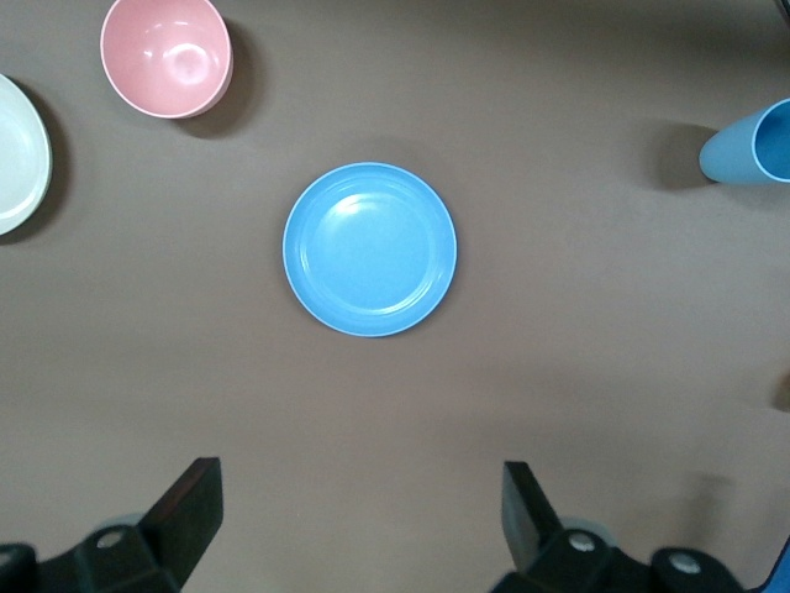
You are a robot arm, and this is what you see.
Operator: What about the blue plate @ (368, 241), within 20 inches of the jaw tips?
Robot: yes
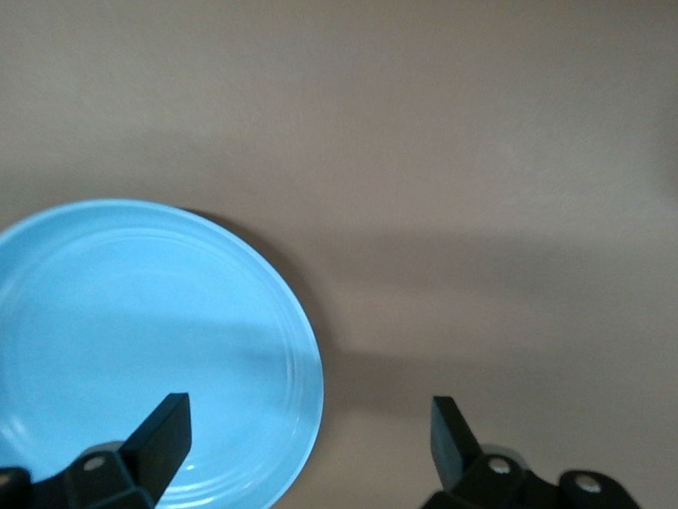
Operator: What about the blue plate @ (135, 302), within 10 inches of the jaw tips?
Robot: yes
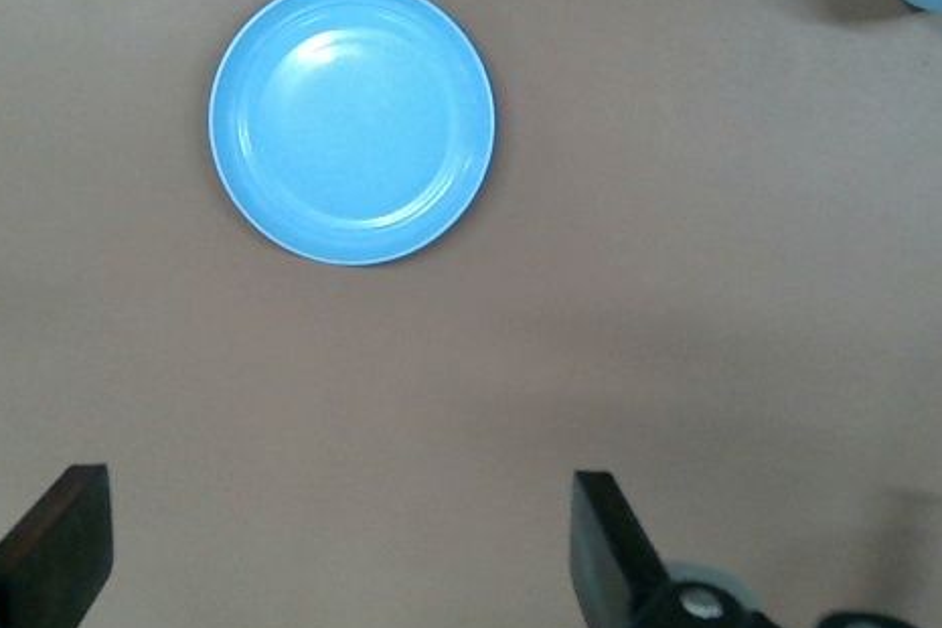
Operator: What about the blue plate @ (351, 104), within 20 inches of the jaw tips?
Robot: yes
